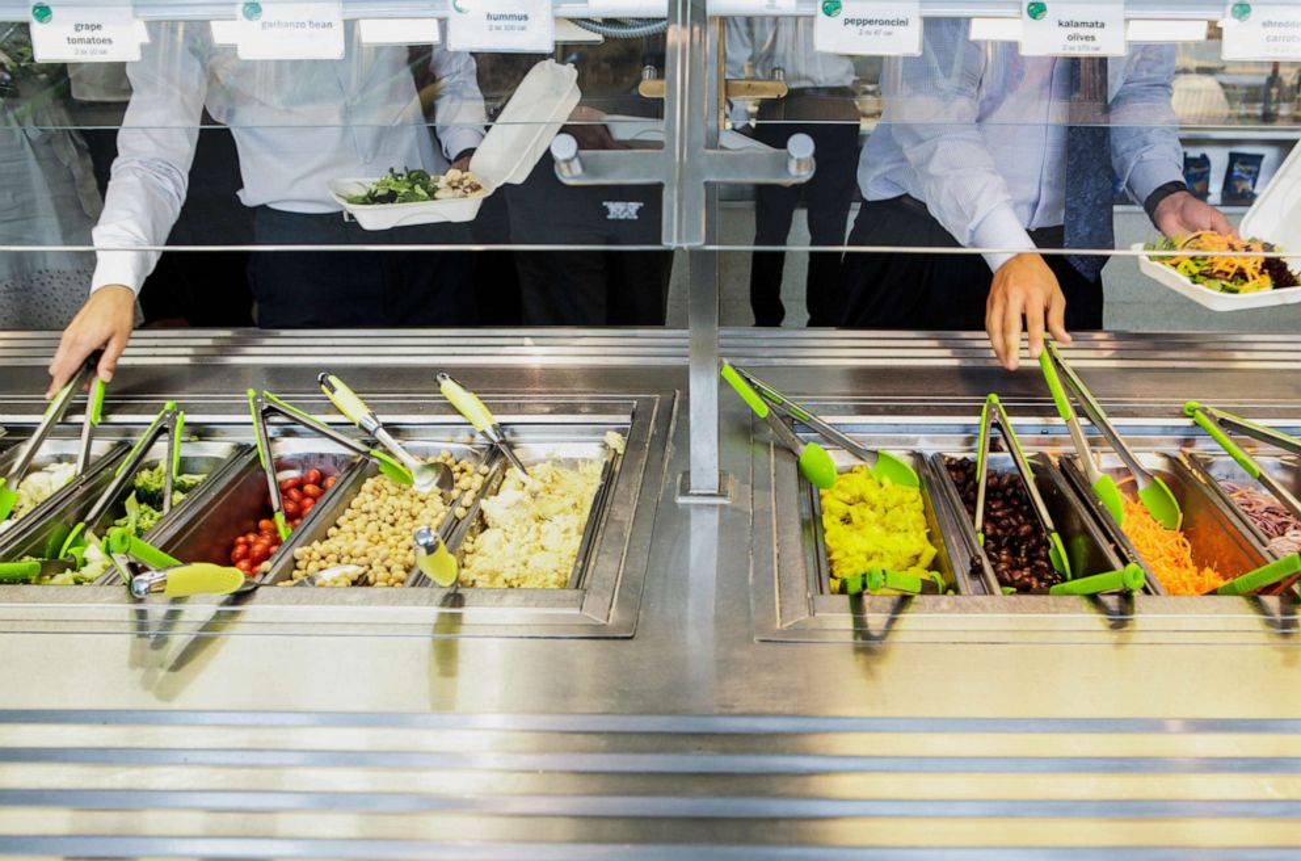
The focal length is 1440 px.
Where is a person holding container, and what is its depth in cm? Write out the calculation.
Location: (282, 183)
Edges: (101, 218), (475, 147)
Apparent size = sqrt((475 - 101)**2 + (218 - 147)**2) = 381 px
True size ~ 49.4 cm
Distance = focal length * true size / apparent size = 1440 * 49.4 / 381 = 186.7 cm
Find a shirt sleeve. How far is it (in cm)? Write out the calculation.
Location: (151, 156)
Edges: (120, 282), (185, 25)
Apparent size = sqrt((185 - 120)**2 + (282 - 25)**2) = 265 px
True size ~ 34.1 cm
Distance = focal length * true size / apparent size = 1440 * 34.1 / 265 = 185.3 cm
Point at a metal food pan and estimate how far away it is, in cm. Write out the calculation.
Location: (348, 495)
Edges: (261, 582), (463, 442)
Apparent size = sqrt((463 - 261)**2 + (582 - 442)**2) = 246 px
True size ~ 32.5 cm
Distance = focal length * true size / apparent size = 1440 * 32.5 / 246 = 190.2 cm
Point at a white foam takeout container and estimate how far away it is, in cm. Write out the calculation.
Location: (489, 158)
Edges: (366, 229), (579, 92)
Apparent size = sqrt((579 - 366)**2 + (229 - 92)**2) = 253 px
True size ~ 30.1 cm
Distance = focal length * true size / apparent size = 1440 * 30.1 / 253 = 171.3 cm
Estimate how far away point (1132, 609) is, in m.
1.607
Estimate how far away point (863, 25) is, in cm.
162.8
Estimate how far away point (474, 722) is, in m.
1.466
